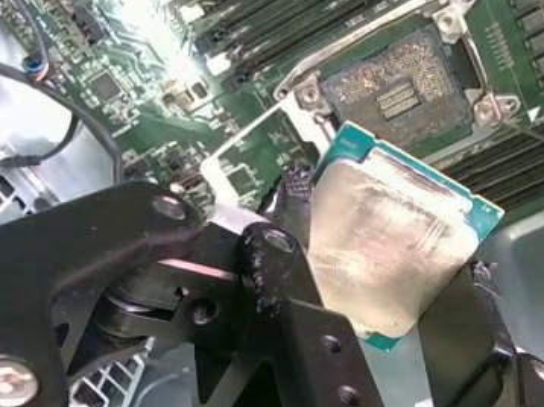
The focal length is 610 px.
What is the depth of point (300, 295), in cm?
10.0
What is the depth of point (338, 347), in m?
0.09
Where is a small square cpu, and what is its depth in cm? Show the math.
Position in the image: (386, 248)
Edges: (311, 201), (447, 281)
Size in pixels = sqrt((447 - 311)^2 + (281 - 201)^2) = 158 px
Real size: about 4.0 cm
Distance from the camera = focal length * real size / size in pixels = 610 * 4.0 / 158 = 15.4 cm
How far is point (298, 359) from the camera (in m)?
0.08
